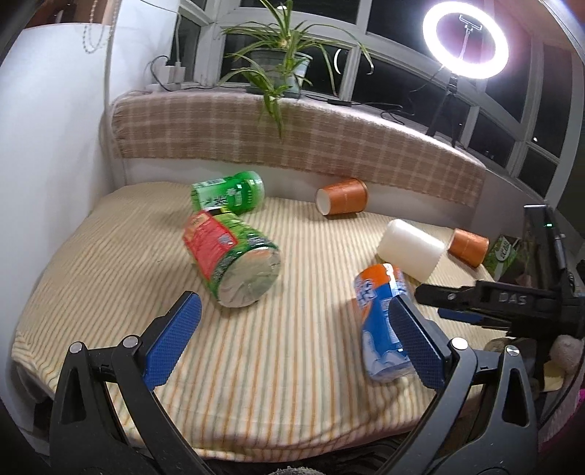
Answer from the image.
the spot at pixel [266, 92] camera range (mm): 294
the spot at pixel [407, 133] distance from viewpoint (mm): 392
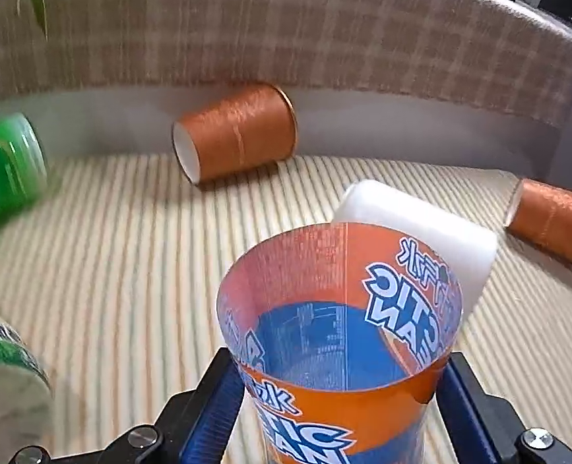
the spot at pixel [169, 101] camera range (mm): 332
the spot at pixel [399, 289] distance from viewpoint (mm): 126
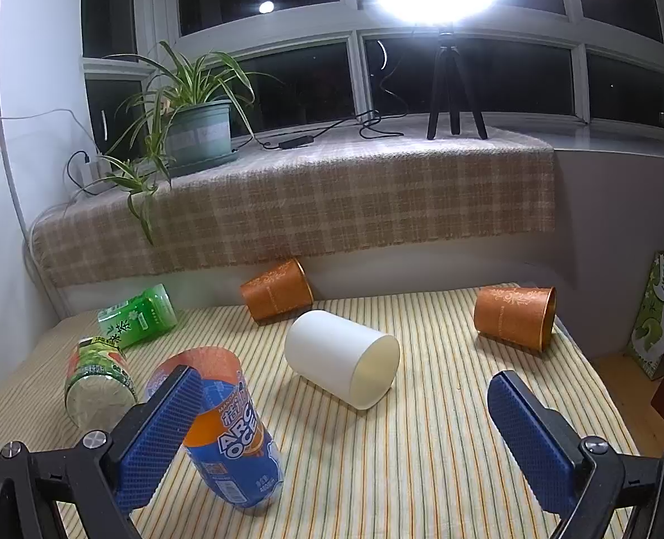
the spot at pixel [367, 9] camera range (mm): 909
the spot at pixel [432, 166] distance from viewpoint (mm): 421
